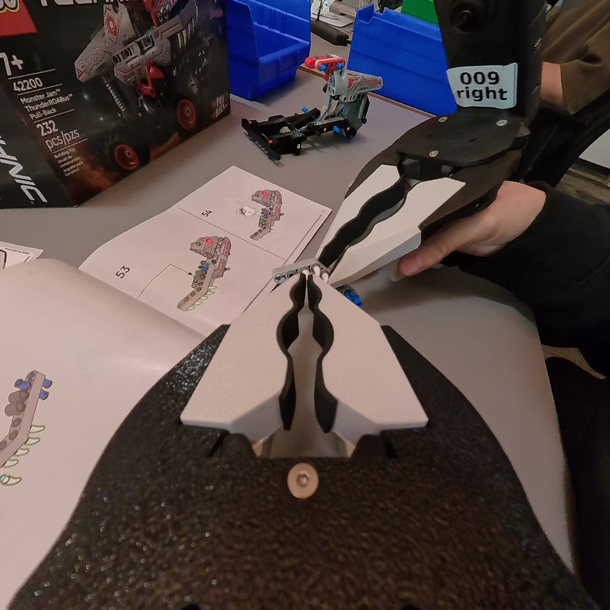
Input: What depth would a depth sensor at the camera report for the open instruction booklet @ (211,244)? [inches] No need to be exact.
Output: 9 in
Input: Quick one: the spot at pixel (421,75) or the part-built model @ (310,112), which is farther out from the camera?
Output: The spot at pixel (421,75)
Input: In the actual world, the open instruction booklet @ (211,244) is how far from the spot at pixel (421,75)? [inches] No need to be exact.
Output: 23 in
Input: quick check: the spot at pixel (454,59) or the spot at pixel (338,75) closer to cam?
Output: The spot at pixel (454,59)
Input: Tell me the distance from the camera to the spot at pixel (459,157). [inches] No need to be exact.
Output: 6 in
Input: what is distance between the part-built model @ (310,112) and the spot at pixel (75,333)
[inches] No need to be exact.
Output: 14 in
Input: Between the spot at pixel (75,333) and the spot at pixel (350,414), what's closest to the camera?
Output: The spot at pixel (350,414)
